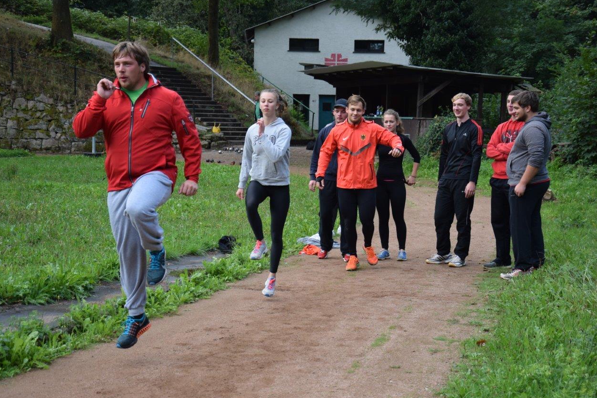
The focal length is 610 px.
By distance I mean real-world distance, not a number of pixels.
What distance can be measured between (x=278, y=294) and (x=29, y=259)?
2750mm

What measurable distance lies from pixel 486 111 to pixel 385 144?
2715 centimetres

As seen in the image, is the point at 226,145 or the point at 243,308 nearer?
the point at 243,308

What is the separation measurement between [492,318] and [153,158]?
318cm

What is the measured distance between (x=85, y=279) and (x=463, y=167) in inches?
183

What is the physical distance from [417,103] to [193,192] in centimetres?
2153

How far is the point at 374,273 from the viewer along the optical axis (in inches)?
290

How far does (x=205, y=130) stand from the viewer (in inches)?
1069

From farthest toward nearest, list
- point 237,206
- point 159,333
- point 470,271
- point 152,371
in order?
point 237,206 → point 470,271 → point 159,333 → point 152,371

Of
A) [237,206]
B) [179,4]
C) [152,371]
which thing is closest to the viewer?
[152,371]

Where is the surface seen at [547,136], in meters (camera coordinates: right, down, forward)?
(2.67, -0.67, 6.58)

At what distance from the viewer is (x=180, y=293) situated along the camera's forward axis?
6.13 m

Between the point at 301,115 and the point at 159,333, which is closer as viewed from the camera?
the point at 159,333

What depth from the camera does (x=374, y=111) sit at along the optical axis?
33.4 meters

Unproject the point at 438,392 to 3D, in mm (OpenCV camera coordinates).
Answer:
(865, 1195, 3783)

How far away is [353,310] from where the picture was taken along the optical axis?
224 inches

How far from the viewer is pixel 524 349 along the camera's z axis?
162 inches

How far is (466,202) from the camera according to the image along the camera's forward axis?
7.71 metres

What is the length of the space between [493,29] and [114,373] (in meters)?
32.2

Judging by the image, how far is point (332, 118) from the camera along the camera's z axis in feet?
131

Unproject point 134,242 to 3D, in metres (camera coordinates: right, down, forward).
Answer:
(-1.16, 0.31, 4.33)

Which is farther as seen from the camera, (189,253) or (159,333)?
(189,253)

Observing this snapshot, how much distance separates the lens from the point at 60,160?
753 inches
